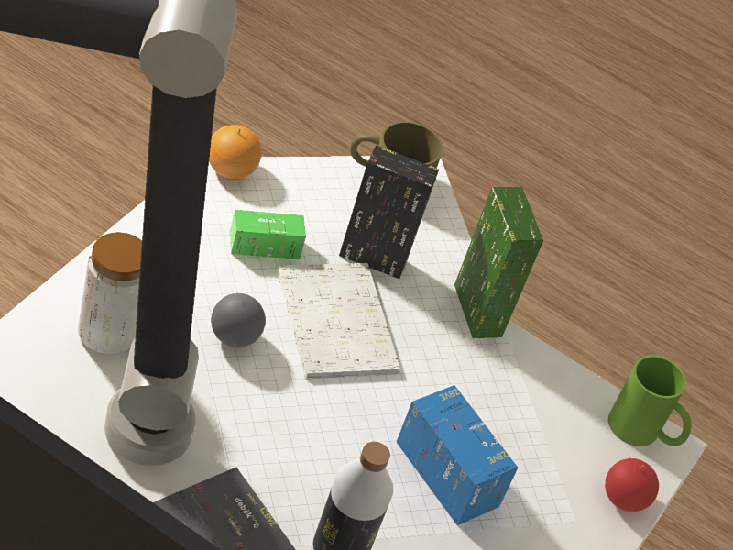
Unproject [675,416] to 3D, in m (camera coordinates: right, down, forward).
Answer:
(0.621, 0.284, 3.442)

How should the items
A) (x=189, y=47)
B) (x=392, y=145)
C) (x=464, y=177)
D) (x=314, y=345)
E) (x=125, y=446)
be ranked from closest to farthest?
(x=189, y=47)
(x=125, y=446)
(x=314, y=345)
(x=392, y=145)
(x=464, y=177)

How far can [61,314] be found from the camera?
207.4cm

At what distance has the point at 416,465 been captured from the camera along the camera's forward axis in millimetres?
2030

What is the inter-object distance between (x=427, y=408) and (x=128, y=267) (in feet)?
1.251

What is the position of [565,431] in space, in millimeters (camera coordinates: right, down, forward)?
(247, 194, 2126)

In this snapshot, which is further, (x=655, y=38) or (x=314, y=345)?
(x=655, y=38)

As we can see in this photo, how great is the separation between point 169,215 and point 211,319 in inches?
15.98

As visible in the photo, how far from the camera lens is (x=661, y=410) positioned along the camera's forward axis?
2084mm

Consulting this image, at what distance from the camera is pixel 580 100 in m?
4.056

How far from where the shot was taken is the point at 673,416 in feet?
11.288

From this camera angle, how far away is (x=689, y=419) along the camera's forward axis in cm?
207.6

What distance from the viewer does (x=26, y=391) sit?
1.985 meters

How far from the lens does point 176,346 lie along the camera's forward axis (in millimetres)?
1837

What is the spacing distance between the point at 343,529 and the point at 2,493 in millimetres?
387

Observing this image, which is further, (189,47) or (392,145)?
(392,145)

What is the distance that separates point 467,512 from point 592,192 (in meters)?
1.957
